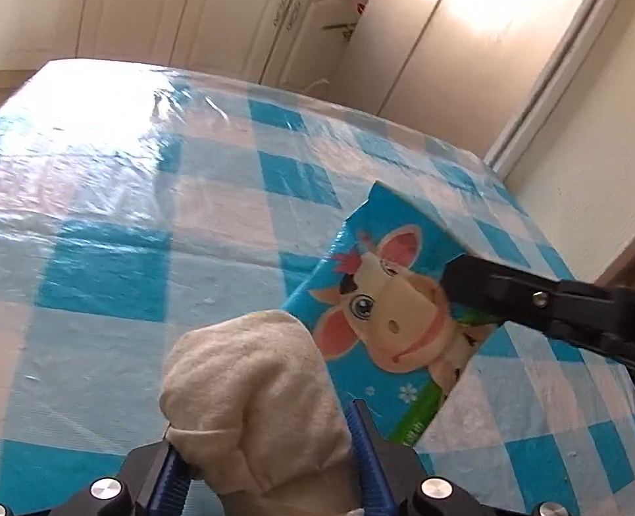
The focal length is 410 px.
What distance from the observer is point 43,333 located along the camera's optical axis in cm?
12.5

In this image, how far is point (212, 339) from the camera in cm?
10.2

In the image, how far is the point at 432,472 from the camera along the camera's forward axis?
152 mm

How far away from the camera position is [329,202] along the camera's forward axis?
0.916 ft

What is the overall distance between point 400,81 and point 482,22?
31.7 centimetres

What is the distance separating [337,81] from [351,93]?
13.1 cm

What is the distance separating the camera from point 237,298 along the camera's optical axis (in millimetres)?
180

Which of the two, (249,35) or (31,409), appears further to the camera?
(249,35)

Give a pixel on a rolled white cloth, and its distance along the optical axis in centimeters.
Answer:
(272, 407), 9.1 centimeters

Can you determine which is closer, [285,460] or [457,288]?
[285,460]

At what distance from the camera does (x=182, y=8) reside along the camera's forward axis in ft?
4.381

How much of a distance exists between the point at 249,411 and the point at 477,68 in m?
0.896

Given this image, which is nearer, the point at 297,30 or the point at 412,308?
the point at 412,308

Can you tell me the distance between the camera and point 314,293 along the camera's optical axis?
0.154 metres

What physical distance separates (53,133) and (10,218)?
94mm

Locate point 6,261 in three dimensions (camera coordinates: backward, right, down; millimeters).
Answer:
(-139, -134, -3)

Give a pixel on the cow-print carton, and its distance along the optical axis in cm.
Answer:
[383, 307], 15.0 cm

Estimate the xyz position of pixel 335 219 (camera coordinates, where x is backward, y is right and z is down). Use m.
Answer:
(-0.267, 0.012, -0.026)

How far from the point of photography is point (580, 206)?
0.442m
